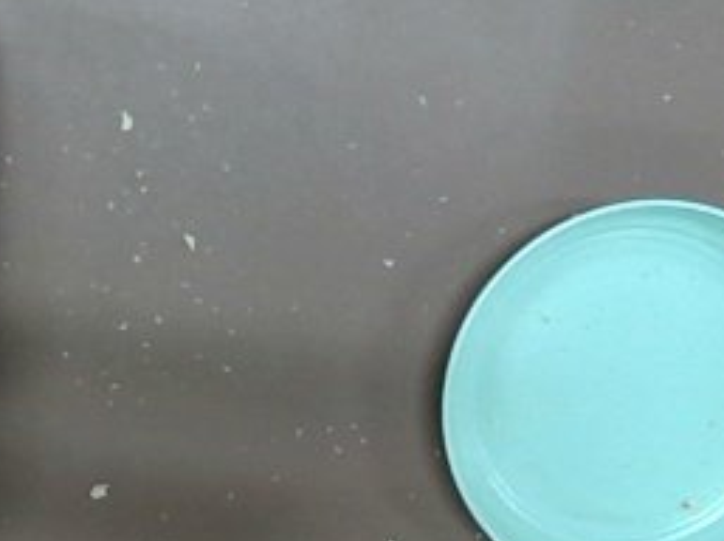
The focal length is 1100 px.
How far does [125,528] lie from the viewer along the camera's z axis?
54.3cm

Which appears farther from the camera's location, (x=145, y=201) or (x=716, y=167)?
(x=716, y=167)

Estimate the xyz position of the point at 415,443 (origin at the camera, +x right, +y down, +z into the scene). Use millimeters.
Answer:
(25, 88, 563)

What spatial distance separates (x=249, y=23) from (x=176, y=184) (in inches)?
3.33

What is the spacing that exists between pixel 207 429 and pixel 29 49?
0.206 meters

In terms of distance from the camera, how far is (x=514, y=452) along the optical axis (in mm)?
566

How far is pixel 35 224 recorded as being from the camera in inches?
20.31

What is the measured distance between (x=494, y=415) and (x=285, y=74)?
0.651 feet

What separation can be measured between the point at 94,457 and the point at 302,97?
207 millimetres

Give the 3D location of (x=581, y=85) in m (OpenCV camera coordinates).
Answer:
(0.104, -0.090, 0.555)

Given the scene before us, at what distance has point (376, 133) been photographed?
540 millimetres

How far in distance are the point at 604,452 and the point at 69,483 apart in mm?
271

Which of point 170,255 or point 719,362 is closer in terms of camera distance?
point 170,255

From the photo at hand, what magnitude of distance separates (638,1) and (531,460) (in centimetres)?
23.2

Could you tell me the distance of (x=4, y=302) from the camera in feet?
1.699

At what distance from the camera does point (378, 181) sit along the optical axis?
54.3cm

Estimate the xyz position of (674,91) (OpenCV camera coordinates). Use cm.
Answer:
(15.0, -8.8, 56.3)

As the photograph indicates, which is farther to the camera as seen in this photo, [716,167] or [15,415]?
[716,167]

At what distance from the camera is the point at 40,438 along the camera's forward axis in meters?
0.529

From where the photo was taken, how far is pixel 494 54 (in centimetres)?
54.5

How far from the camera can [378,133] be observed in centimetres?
54.0
